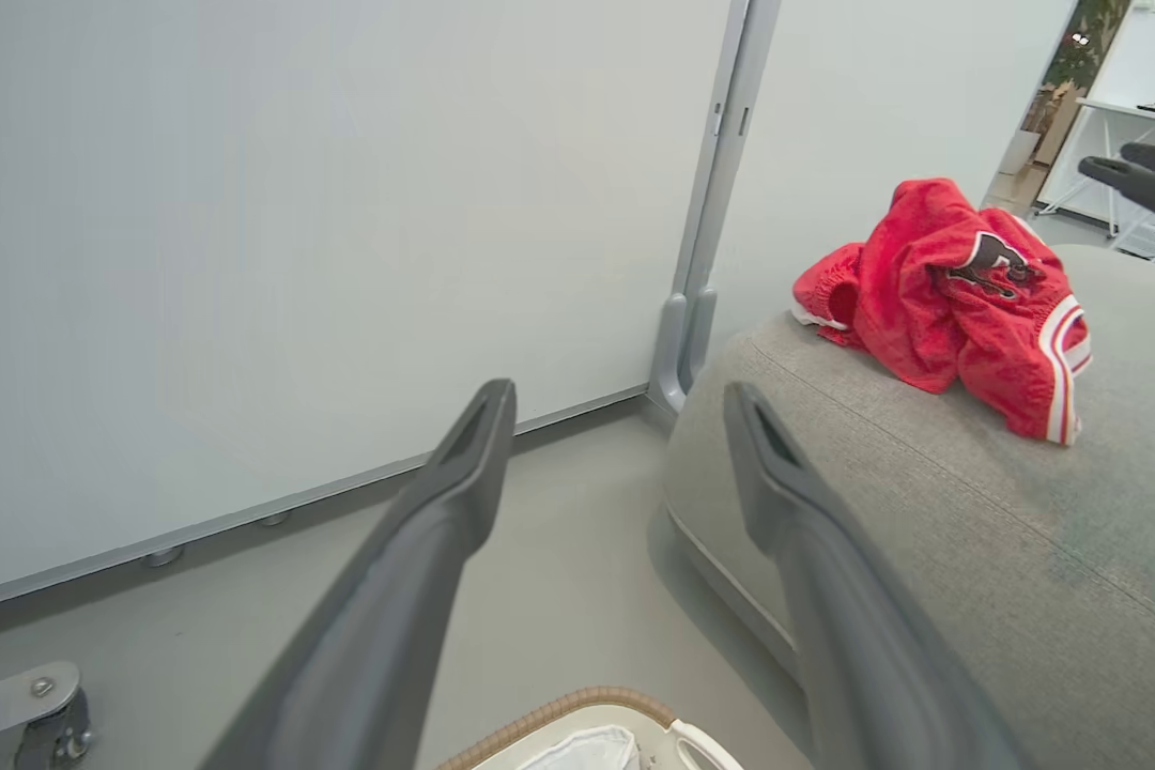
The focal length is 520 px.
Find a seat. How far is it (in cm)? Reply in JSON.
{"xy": [1087, 557], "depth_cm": 31.2}
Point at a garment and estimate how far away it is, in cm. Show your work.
Location: (943, 295)
Edges: (921, 387), (1013, 217)
Apparent span = sqrt((1013 - 921)^2 + (387 - 217)^2) = 193 px
Physical span ≈ 15.0 cm
Distance from the camera = focal length * physical span / apparent span = 520 * 15.0 / 193 = 40.4 cm
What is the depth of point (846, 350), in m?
0.466
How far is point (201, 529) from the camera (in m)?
0.538
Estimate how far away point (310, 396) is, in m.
0.538
